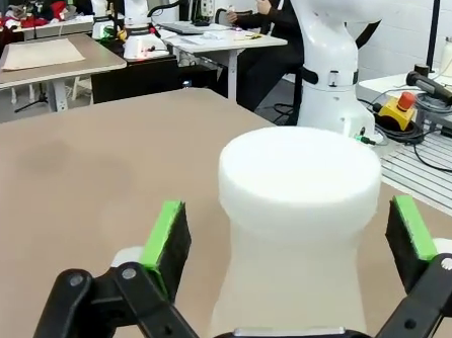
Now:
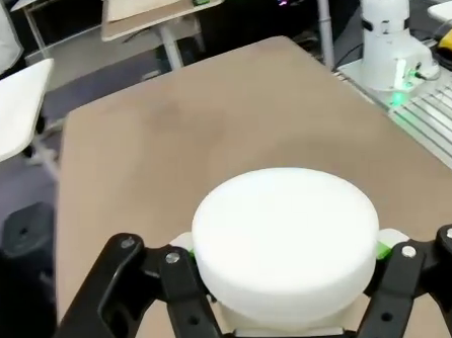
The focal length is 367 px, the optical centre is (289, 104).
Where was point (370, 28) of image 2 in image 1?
[314, 80]
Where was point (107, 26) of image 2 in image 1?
[0, 74]
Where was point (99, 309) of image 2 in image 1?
on the gripper
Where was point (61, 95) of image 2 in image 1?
out of view
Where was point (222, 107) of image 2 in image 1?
[126, 151]
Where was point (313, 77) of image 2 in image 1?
[249, 126]
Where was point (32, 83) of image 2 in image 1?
out of view
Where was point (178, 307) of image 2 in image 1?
on the gripper
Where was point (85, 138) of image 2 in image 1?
out of view
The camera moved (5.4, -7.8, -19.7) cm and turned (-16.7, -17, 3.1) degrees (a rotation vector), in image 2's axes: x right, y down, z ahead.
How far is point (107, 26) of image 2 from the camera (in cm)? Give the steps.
In image 1: (0, 74)
Lens distortion: too large to triangulate
Depth ≈ 163.3 cm
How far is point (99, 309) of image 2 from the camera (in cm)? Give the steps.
In image 1: it moves with the camera, so can't triangulate
Depth ≈ 8.2 cm
